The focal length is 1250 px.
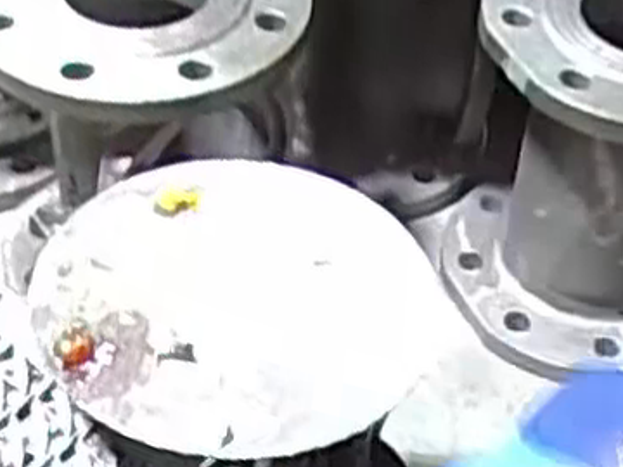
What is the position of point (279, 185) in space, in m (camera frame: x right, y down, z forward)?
(-0.015, -0.022, 0.580)

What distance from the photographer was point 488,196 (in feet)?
3.03

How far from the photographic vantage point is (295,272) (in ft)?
1.76

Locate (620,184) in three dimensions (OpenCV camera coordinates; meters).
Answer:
(0.190, -0.030, 0.765)

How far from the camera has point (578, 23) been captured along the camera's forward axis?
2.464 ft

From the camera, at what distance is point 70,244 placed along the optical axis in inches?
21.40

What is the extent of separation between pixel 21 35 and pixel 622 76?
329mm

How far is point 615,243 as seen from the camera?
2.674 ft

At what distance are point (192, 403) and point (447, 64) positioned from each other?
42.0 centimetres

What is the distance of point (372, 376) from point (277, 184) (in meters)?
0.11

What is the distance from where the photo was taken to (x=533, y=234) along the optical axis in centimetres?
83.2

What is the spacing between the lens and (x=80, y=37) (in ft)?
2.20

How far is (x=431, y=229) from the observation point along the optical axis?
36.14 inches

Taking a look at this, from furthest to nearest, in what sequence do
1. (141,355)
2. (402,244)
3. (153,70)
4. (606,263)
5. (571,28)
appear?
(606,263)
(571,28)
(153,70)
(402,244)
(141,355)

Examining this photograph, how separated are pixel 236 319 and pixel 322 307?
0.04 m

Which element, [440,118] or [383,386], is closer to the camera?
[383,386]

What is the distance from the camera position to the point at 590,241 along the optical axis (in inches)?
32.18

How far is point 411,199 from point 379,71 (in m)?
0.12

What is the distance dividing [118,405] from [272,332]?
0.07m

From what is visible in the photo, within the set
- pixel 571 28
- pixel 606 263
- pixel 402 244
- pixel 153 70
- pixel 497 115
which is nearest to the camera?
pixel 402 244

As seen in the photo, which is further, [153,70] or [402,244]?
[153,70]

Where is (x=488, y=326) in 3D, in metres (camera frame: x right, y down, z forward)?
(0.120, 0.063, 0.845)
